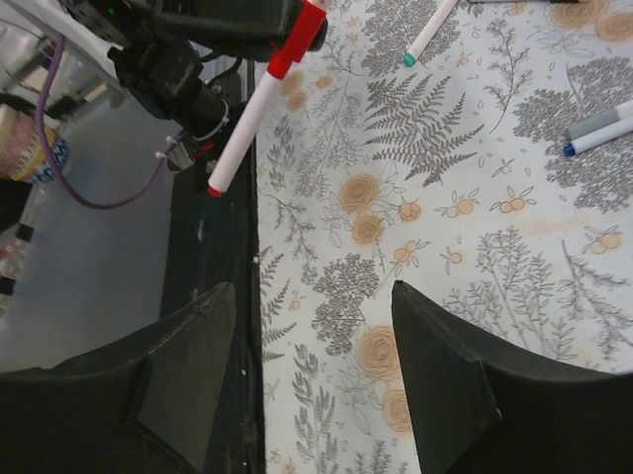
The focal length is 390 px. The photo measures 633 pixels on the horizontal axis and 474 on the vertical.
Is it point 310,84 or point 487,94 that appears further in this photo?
point 310,84

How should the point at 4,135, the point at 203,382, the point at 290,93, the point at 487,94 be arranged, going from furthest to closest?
the point at 4,135
the point at 290,93
the point at 487,94
the point at 203,382

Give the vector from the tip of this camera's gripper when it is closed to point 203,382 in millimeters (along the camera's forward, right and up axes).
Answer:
(-40, -31, -21)

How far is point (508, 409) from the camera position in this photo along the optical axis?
0.194ft

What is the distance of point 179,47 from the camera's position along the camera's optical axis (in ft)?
1.37

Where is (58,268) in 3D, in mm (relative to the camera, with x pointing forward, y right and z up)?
(606, -406, -42)

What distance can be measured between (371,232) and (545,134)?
0.15 m

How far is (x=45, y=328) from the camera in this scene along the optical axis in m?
0.55

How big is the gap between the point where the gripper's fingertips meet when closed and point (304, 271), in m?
0.20

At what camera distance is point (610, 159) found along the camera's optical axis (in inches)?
10.21

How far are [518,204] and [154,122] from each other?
0.58 meters

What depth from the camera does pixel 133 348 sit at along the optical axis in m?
0.08

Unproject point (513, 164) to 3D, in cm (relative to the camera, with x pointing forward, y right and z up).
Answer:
(29.3, 14.9, 5.8)

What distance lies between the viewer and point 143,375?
7.2 cm

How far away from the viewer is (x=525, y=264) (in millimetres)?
259

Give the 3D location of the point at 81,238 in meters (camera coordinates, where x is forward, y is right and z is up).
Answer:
(0.608, -0.371, 0.005)

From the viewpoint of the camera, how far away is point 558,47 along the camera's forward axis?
316 millimetres

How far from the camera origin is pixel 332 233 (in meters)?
0.35

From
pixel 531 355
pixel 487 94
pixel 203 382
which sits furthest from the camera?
pixel 487 94

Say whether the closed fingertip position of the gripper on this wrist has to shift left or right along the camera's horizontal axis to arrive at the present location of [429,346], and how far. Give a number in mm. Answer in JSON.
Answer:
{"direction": "right", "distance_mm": 31}

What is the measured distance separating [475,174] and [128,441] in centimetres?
29.9

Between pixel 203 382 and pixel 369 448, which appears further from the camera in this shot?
pixel 369 448

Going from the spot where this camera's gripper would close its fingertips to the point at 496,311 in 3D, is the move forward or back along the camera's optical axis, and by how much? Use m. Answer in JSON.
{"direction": "forward", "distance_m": 0.107}

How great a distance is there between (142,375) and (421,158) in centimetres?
31.0

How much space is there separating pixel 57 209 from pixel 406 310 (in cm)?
76.8

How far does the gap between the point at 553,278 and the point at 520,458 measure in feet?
0.72
